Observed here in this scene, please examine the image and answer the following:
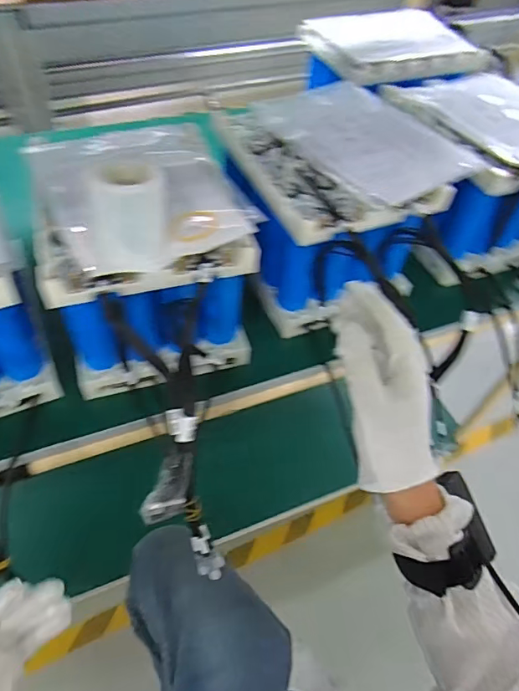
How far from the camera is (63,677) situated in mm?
877

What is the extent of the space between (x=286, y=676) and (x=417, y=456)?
302 mm

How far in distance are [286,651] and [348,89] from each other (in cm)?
65.4

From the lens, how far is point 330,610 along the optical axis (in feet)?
3.38

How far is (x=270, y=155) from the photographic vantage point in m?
0.51

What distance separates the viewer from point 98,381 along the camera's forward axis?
0.48m

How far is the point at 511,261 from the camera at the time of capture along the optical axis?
634 millimetres

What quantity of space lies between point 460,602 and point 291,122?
0.51 meters

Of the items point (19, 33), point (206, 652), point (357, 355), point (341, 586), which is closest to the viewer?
point (357, 355)

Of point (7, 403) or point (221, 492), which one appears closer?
point (7, 403)

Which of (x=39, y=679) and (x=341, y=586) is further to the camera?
(x=341, y=586)

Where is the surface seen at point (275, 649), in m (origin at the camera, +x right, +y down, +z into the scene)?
(0.017, 0.318, 0.491)

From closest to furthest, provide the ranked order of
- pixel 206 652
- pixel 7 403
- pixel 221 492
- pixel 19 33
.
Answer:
pixel 7 403 → pixel 206 652 → pixel 221 492 → pixel 19 33

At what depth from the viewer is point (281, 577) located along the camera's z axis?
3.515 ft

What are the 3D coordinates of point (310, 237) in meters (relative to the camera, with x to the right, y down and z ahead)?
(0.048, -0.101, 0.439)

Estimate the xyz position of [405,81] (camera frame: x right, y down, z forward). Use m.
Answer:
(0.198, -0.358, 0.636)

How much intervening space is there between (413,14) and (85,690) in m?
1.32

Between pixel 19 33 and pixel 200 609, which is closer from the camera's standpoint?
pixel 200 609

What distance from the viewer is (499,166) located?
0.50m

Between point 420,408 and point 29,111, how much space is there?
992 millimetres

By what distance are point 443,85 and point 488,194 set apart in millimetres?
203

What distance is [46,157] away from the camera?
1.497 feet

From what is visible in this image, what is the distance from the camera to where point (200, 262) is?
0.41 meters
